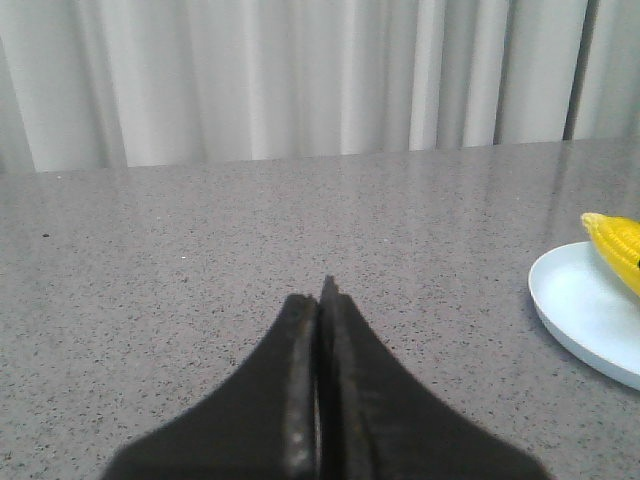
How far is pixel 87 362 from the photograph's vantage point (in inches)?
13.56

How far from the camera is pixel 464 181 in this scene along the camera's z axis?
2.038 feet

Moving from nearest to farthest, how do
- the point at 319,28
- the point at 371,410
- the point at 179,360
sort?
the point at 371,410, the point at 179,360, the point at 319,28

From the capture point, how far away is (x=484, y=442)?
62 millimetres

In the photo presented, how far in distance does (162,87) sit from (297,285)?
0.394 metres

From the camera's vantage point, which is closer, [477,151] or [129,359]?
[129,359]

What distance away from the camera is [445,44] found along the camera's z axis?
2.285 feet

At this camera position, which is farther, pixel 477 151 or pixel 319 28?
pixel 477 151

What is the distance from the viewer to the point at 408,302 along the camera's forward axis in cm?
39.4

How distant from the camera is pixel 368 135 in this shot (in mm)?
738

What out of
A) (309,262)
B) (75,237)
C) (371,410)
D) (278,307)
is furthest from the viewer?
(75,237)

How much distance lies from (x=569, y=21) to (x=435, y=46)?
0.197 m

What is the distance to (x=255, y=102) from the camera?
2.262ft

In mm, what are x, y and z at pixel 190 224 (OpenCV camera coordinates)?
(-143, 7, 538)

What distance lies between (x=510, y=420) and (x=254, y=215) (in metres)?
0.346

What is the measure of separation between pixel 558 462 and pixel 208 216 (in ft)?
1.341

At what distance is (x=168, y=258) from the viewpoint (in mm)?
472

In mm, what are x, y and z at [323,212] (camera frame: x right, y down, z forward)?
(3, -6, 553)

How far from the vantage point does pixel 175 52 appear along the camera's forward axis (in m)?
0.661

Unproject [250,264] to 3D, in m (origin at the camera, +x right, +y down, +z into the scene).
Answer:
(-0.065, 0.043, 0.456)

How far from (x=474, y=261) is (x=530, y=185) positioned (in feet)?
0.692

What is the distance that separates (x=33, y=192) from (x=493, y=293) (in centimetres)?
57.1

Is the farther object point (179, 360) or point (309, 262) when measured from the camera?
point (309, 262)
